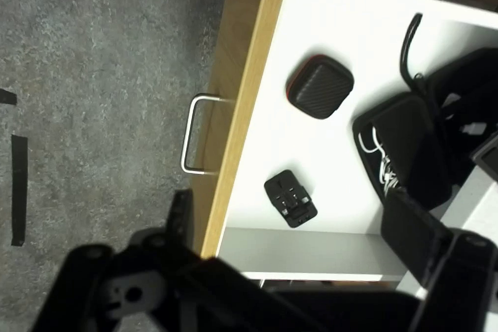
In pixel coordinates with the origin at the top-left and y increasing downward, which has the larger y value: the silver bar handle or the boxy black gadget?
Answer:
the boxy black gadget
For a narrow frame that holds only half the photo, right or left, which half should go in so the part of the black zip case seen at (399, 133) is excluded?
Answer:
left
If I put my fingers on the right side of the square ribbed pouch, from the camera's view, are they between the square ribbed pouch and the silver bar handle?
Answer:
no
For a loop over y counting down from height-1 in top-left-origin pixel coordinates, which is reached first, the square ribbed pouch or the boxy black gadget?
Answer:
the boxy black gadget
